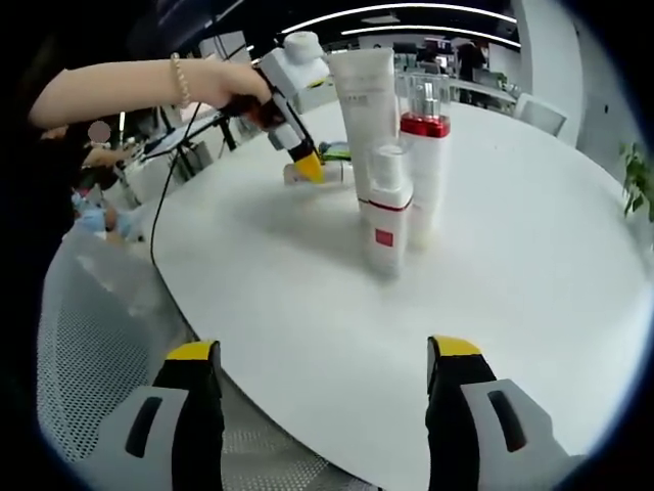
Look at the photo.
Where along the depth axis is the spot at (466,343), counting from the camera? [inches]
3.3 inches
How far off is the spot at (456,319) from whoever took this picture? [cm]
15.3 centimeters
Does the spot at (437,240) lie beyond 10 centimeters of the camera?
Yep
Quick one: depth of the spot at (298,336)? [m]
0.176 meters
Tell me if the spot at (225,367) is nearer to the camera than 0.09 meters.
Nope
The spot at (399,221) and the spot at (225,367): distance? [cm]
19.4 centimeters
